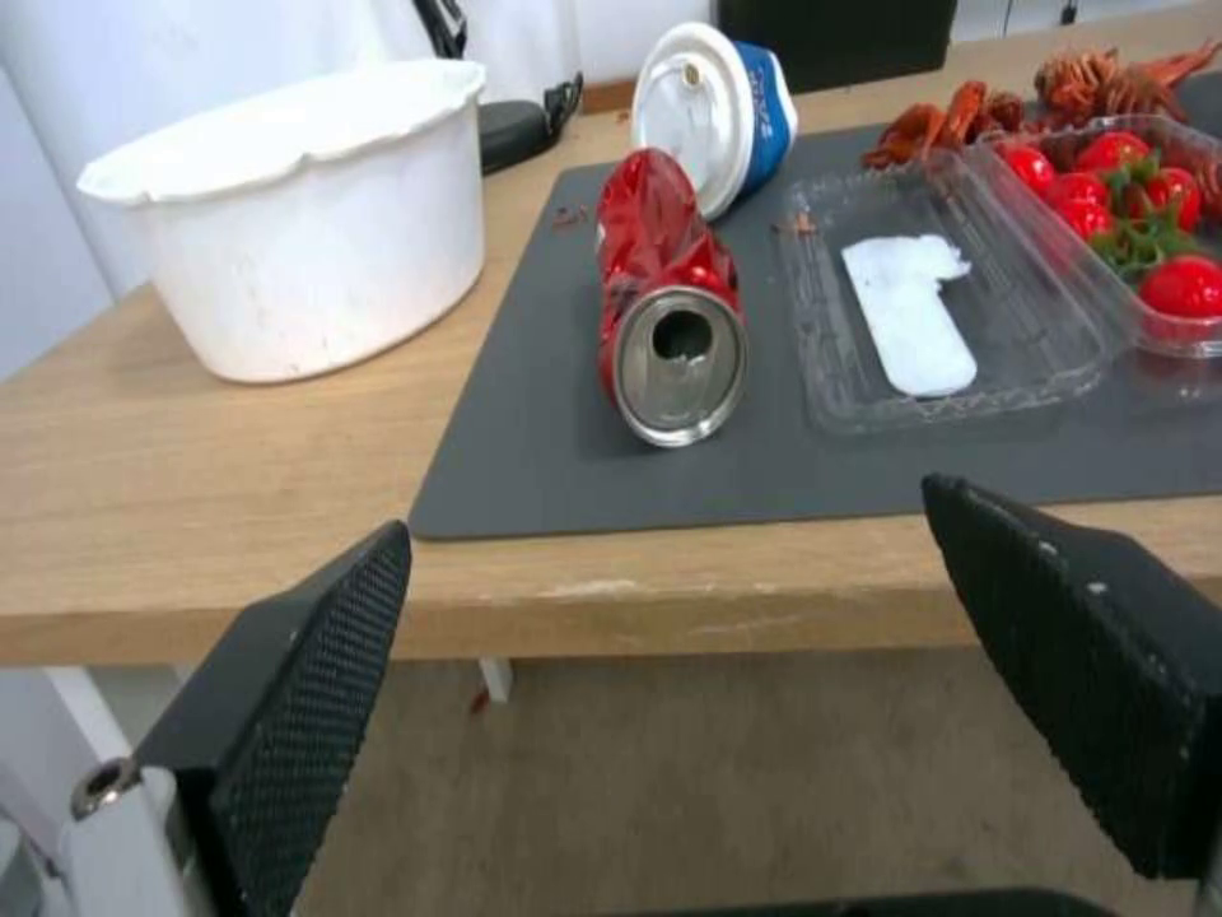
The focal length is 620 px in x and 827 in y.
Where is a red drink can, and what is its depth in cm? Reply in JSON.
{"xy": [665, 307], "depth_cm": 23.4}
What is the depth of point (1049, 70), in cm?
45.0
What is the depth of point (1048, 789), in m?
0.90
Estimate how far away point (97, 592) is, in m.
0.27
